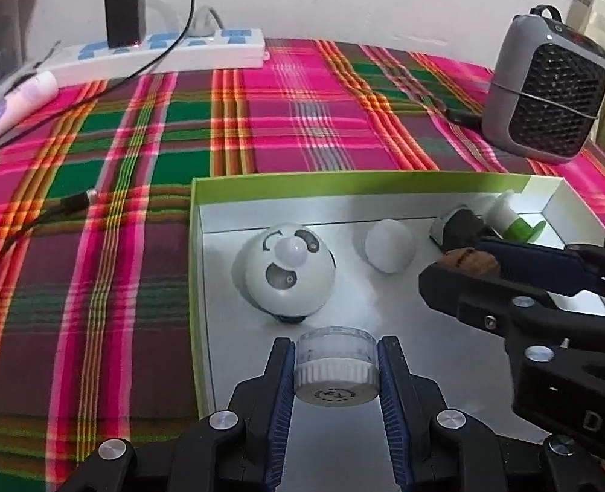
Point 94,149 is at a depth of 234 mm.
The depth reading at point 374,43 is 512 mm.
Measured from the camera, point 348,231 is 198 mm away.
